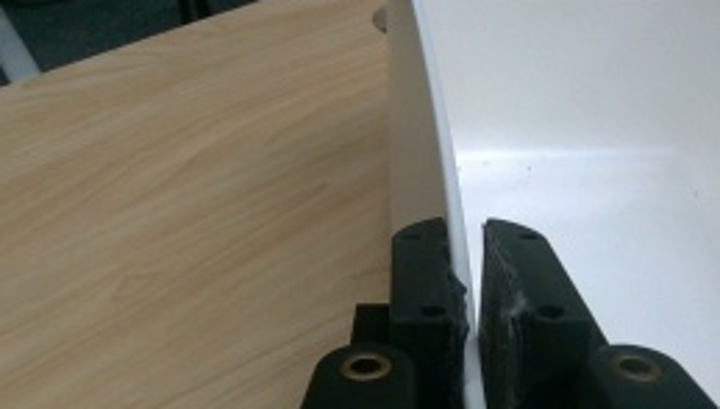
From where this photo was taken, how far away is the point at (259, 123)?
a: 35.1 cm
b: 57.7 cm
a
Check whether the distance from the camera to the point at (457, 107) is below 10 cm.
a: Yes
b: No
b
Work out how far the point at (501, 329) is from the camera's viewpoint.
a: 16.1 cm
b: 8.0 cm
b
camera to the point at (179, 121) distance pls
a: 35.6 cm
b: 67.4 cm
a
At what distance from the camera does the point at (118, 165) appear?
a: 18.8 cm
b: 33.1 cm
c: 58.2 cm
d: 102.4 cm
b
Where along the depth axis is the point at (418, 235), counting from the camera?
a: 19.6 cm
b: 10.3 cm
b
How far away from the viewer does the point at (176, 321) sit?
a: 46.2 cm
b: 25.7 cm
b
